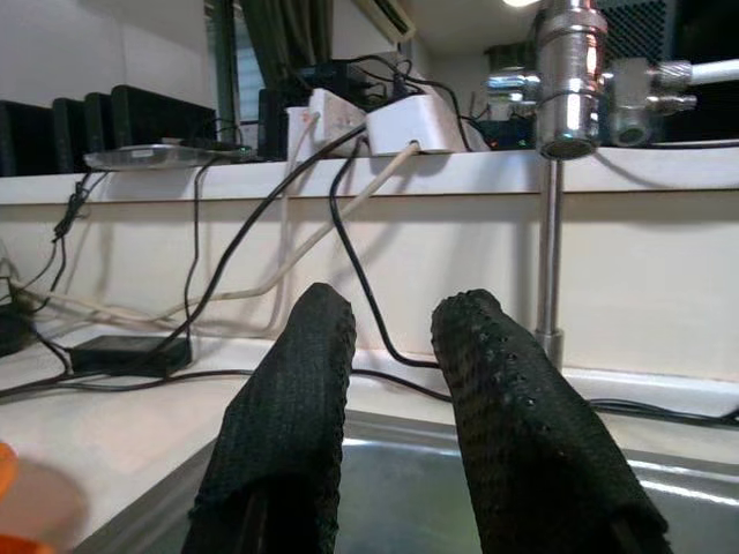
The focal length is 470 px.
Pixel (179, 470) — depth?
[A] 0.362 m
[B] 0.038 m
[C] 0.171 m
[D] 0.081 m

A

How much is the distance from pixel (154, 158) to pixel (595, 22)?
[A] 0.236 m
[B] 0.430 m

B

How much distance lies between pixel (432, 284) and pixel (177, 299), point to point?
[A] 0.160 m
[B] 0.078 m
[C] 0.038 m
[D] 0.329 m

D

